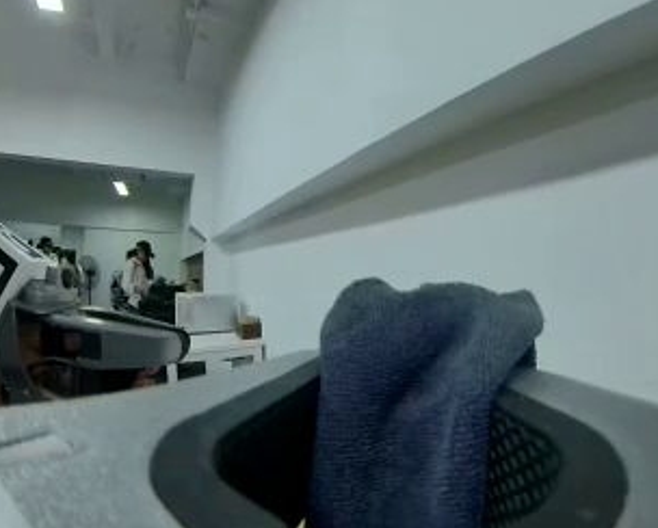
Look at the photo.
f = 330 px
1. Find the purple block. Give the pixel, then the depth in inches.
I'd need a view that shows the purple block, and this one doesn't.
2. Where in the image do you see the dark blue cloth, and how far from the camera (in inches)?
x=414, y=392, 4 inches
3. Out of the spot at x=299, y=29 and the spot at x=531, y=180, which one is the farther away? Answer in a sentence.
The spot at x=299, y=29 sits farther back.
